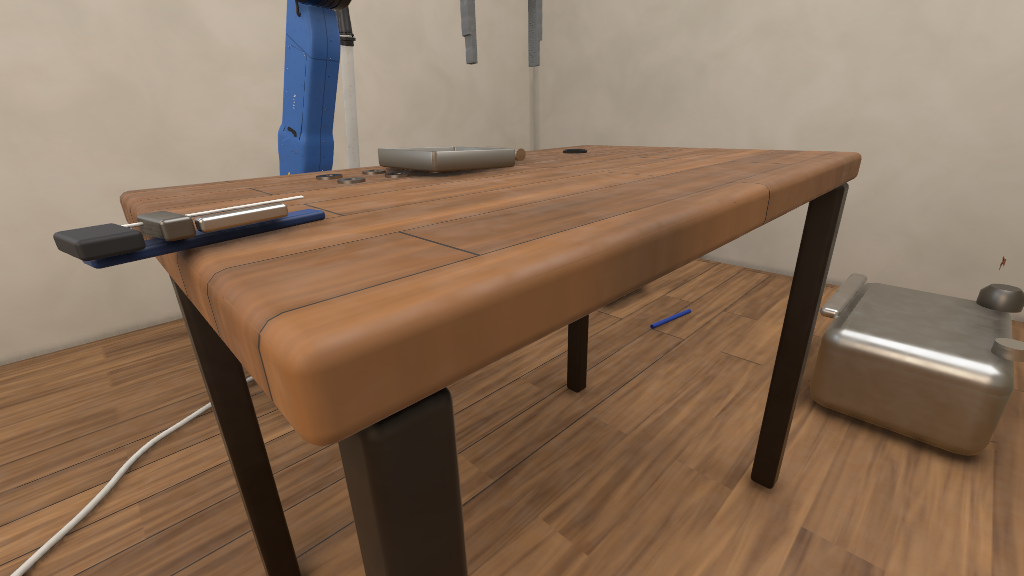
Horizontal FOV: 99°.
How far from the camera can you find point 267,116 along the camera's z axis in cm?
209.2

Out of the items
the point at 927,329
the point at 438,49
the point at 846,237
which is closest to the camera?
the point at 927,329

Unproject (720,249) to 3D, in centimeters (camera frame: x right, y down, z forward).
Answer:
(121.2, -22.4, 257.2)

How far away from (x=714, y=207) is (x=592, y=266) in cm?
18.5

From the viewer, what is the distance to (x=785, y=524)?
94.3 centimetres

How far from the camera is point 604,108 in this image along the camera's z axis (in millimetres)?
2860

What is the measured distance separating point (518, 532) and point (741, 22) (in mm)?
2494

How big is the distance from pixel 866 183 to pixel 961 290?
58.8cm

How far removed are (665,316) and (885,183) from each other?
1.159 m

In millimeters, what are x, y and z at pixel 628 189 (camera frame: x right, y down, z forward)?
(124, -105, 470)

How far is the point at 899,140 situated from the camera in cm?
190.0

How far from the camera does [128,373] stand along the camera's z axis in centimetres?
159.7

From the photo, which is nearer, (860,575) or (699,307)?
(860,575)

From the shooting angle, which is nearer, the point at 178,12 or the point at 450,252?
the point at 450,252

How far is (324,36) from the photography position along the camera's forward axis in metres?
1.031

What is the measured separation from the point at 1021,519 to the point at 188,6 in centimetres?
303.2

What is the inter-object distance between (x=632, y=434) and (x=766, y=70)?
78.03 inches

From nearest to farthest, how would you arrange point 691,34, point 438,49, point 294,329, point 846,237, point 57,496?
point 294,329 < point 57,496 < point 846,237 < point 691,34 < point 438,49

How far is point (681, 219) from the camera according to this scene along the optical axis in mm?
350

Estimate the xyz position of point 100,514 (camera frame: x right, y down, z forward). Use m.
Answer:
(-0.945, 0.520, 1.016)

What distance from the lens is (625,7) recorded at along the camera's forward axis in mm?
2587

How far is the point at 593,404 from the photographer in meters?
1.352

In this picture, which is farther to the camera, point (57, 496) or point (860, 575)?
point (57, 496)
